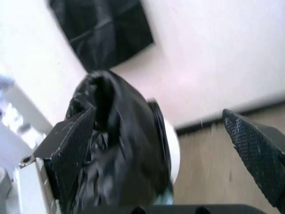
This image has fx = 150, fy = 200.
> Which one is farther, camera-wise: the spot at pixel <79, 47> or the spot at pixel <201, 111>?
The spot at pixel <201, 111>
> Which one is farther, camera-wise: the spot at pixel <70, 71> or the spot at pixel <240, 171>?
The spot at pixel <70, 71>
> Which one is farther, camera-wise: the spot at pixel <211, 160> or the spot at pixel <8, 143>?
The spot at pixel <8, 143>
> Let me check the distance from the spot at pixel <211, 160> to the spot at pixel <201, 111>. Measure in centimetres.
17 cm
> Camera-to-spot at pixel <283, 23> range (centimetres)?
44 cm
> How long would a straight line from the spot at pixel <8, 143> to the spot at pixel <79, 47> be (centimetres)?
106 cm
